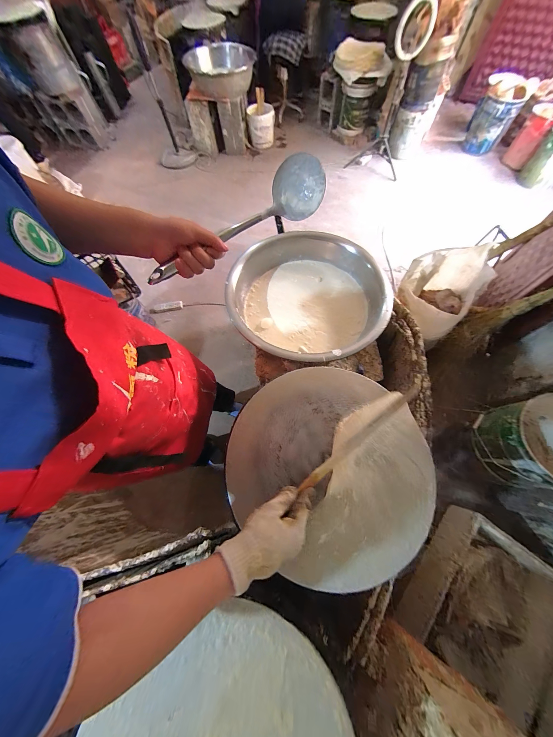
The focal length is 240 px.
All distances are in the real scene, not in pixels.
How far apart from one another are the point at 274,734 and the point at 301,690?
0.054m

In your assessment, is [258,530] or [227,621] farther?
[227,621]

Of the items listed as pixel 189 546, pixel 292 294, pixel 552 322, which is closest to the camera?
pixel 189 546

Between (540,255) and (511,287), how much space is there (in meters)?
0.176

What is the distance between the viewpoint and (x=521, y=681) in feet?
2.498

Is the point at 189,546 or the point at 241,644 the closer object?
the point at 241,644

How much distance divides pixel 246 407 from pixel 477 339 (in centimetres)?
125.8

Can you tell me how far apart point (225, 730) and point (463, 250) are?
1320 mm

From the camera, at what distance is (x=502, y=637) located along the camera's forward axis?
845 mm

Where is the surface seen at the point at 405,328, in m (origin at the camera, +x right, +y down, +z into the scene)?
(0.414, -0.129, 0.756)

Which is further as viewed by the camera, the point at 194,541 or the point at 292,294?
the point at 292,294

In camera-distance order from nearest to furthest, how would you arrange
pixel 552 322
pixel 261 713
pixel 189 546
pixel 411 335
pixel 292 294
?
pixel 261 713, pixel 189 546, pixel 411 335, pixel 292 294, pixel 552 322

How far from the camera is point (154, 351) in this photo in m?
0.447

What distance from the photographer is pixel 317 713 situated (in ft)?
1.054

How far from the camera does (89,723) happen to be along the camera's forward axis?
0.327 metres

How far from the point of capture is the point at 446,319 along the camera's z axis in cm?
83.9

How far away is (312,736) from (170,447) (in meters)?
0.482

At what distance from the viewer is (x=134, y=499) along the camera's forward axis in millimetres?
1220

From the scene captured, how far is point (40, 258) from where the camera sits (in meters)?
0.219

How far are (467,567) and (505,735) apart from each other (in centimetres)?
54.9

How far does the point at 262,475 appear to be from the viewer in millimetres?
444

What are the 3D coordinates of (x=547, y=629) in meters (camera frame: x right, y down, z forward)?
(0.921, 0.886, 0.798)

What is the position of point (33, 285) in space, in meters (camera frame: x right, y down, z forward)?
(-0.213, -0.073, 0.206)
